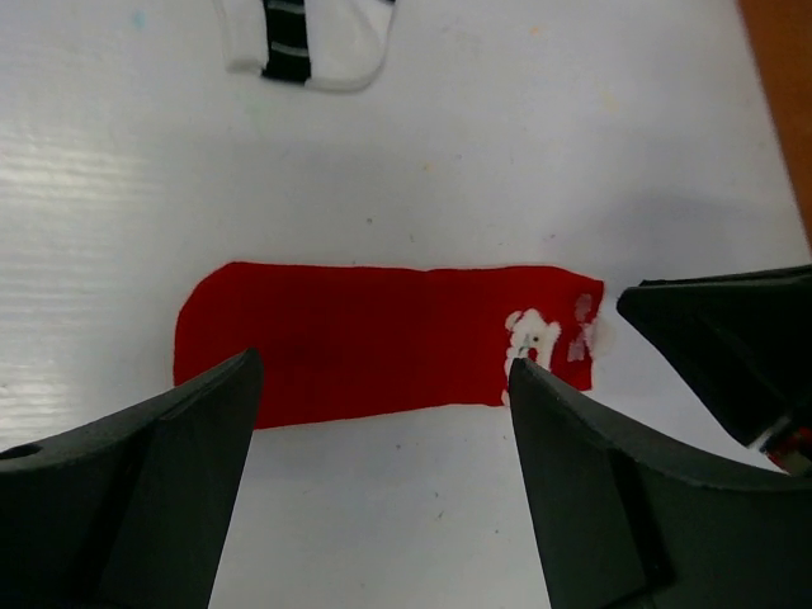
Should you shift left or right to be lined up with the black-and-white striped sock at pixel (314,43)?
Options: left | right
left
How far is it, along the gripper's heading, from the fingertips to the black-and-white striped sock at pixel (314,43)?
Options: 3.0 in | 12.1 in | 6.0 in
6.0 in
